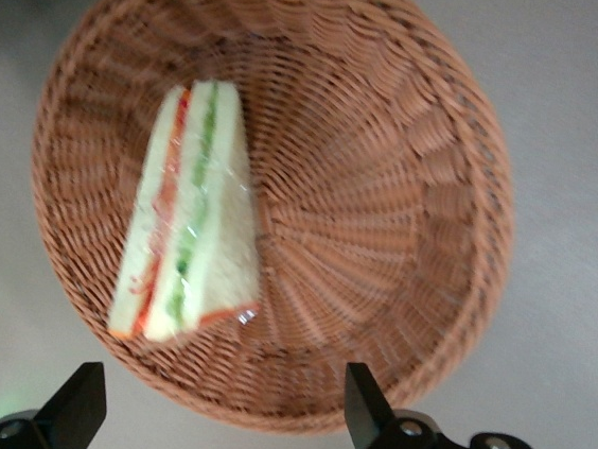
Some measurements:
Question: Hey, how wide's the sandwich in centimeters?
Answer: 7.3 centimetres

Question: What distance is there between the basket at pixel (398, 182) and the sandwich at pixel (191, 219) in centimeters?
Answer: 12.8 centimetres

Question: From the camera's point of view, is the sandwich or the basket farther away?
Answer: the basket

